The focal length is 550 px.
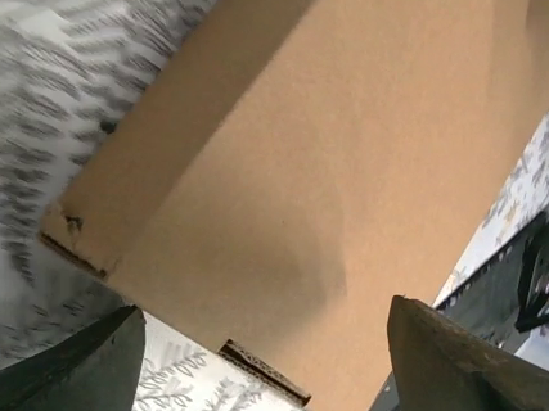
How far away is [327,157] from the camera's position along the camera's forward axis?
0.454 feet

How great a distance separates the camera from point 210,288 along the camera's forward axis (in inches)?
4.85

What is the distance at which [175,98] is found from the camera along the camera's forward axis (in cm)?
12.4

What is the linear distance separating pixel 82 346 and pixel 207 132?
48 millimetres

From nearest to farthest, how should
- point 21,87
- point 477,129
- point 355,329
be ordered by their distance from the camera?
point 21,87, point 355,329, point 477,129

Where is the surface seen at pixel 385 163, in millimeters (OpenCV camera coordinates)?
(31, -12, 157)

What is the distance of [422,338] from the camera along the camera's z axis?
4.59 inches

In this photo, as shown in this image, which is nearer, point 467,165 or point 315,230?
point 315,230

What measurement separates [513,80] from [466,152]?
0.035 metres

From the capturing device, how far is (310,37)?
0.408 feet

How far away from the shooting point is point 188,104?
121 millimetres

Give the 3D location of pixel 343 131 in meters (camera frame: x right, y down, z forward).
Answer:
(0.017, -0.018, 0.141)

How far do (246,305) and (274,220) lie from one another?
0.022 metres

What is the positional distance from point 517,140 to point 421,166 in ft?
0.236

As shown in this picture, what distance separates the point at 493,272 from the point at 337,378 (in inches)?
7.98

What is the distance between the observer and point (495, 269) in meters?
0.342

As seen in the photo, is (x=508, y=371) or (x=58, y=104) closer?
(x=508, y=371)

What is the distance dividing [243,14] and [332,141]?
36 mm

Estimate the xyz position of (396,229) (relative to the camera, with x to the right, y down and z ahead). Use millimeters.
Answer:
(38, 8, 172)

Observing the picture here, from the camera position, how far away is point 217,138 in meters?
0.114

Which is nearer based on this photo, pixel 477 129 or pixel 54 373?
pixel 54 373

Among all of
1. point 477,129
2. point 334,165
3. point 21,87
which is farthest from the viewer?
point 477,129

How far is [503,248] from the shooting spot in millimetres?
345
